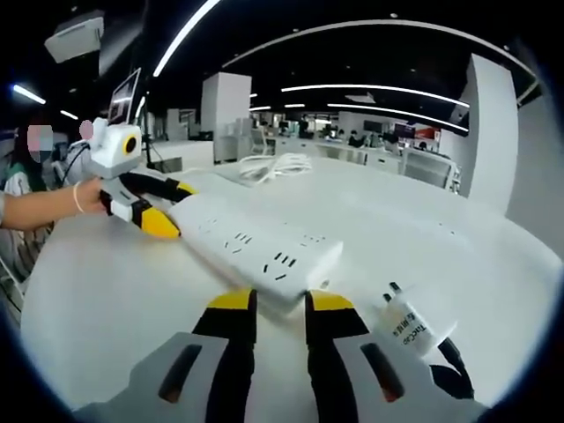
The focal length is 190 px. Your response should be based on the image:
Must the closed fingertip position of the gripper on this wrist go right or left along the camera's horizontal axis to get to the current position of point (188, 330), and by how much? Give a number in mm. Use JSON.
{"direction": "left", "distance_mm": 77}

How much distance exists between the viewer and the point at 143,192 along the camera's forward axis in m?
0.23

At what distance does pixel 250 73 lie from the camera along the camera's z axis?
393.5 cm

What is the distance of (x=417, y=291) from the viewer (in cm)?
13.6

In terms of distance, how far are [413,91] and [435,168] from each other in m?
3.92

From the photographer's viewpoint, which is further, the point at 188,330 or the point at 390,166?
the point at 390,166

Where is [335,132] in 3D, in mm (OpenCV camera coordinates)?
(1593, -2272, 4925)

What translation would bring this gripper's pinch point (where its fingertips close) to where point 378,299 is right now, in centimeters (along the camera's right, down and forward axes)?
(7.5, 2.2, 0.6)

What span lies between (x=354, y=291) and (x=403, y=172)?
139.1 cm

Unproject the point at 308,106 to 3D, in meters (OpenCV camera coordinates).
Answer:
(0.843, -3.105, 4.875)

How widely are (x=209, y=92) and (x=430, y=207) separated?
5.08 metres

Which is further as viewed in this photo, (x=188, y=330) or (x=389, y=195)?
(x=389, y=195)

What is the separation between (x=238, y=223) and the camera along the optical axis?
173 millimetres

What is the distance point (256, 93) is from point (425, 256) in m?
6.00

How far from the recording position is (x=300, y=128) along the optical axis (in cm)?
438.6

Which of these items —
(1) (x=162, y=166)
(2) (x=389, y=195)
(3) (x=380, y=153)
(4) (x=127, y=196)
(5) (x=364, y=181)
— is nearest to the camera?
(4) (x=127, y=196)

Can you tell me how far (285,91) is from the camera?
181.73 inches

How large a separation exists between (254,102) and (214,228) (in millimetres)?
5911

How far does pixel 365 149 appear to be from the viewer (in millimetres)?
2366

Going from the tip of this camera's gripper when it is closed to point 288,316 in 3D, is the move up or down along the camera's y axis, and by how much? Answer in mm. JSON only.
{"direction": "down", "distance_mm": 23}

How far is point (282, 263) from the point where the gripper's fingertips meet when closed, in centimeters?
2.0

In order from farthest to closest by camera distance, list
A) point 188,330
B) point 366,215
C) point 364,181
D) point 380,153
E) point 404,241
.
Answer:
point 380,153
point 364,181
point 366,215
point 404,241
point 188,330

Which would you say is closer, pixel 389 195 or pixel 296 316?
pixel 296 316

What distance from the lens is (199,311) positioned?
0.12 m

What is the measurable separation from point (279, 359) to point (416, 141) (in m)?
5.09

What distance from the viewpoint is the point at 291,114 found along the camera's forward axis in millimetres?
4974

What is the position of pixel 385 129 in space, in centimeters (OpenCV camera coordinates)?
(296.1, -227.9, 429.8)
